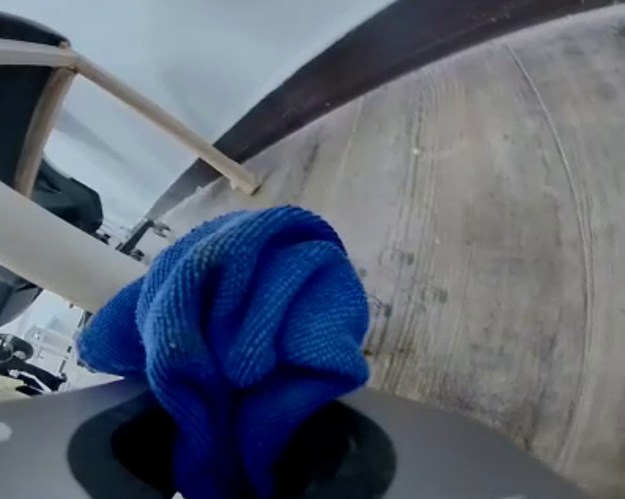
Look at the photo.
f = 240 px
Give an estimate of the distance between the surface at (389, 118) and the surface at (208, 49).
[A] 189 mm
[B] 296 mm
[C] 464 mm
[B] 296 mm
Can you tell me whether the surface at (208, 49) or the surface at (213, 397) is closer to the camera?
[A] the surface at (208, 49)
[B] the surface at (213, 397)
[B] the surface at (213, 397)
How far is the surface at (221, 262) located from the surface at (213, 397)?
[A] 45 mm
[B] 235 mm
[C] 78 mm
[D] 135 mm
[A] 45 mm
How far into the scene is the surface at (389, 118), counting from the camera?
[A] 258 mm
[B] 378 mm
[A] 258 mm
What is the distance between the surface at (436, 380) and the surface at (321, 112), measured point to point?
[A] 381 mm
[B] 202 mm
[A] 381 mm
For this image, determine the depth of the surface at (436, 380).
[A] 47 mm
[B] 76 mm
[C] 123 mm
[C] 123 mm
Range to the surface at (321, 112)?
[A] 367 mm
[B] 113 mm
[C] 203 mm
[A] 367 mm
